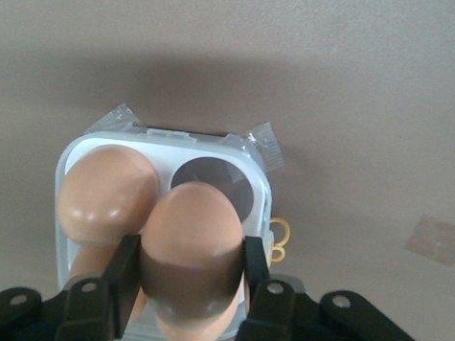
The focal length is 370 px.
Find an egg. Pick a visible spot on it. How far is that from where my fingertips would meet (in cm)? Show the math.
Where the fingertips would meet: at (194, 258), depth ≈ 16.4 cm
Egg: at (108, 191), depth ≈ 15.3 cm
Ahead = object depth - fingertip depth = 15.3 - 16.4 = -1.1 cm
Right of the fingertips ≈ -3.5 cm
Down from the fingertips ≈ -3.2 cm
Straight-line distance = sqrt(ahead^2 + right^2 + down^2) = sqrt((-1.1)^2 + (-3.5)^2 + (-3.2)^2) = 4.9 cm
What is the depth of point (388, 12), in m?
0.179
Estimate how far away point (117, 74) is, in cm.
19.7
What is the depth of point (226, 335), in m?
0.169
